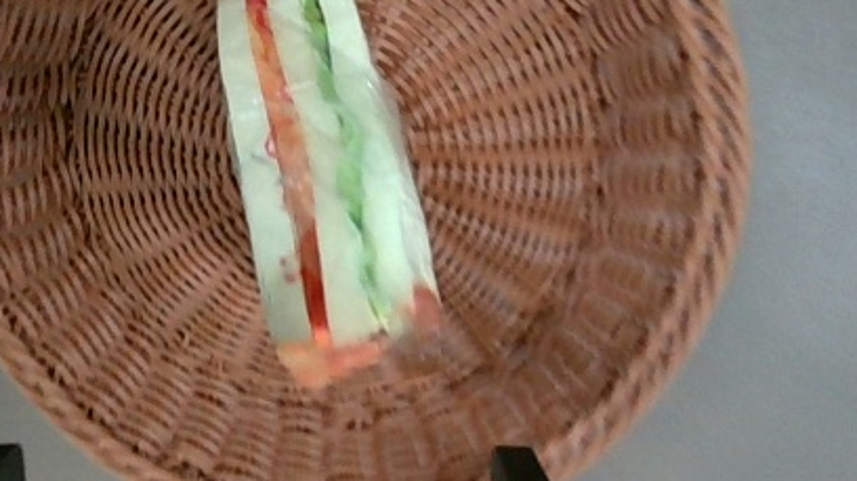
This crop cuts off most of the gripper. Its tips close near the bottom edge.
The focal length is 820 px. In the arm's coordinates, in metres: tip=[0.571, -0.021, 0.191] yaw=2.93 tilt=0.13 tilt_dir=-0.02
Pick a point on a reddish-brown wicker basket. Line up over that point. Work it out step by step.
Reddish-brown wicker basket: pixel (530, 127)
Where the gripper would land: (319, 316)
Offset right in the picture: about 0.072 m
Offset up in the picture: about 0.048 m
Picture right, in the arm's axes = (cos(yaw), sin(yaw)) = (cos(2.93), sin(2.93)) = (-0.978, 0.210)
Picture up, in the arm's axes = (-sin(yaw), cos(yaw)) = (-0.210, -0.978)
Move = offset right * picture right + offset up * picture up = 0.072 * (-0.978, 0.210) + 0.048 * (-0.210, -0.978) = (-0.080, -0.032) m
Target = tip + move = (0.571, -0.021) + (-0.080, -0.032) = (0.491, -0.053) m
Length of the move = sqrt((-0.080)^2 + (-0.032)^2) = 0.086 m
Lined up before moving (within 0.02 m)? 0.086 >= 0.02, so no
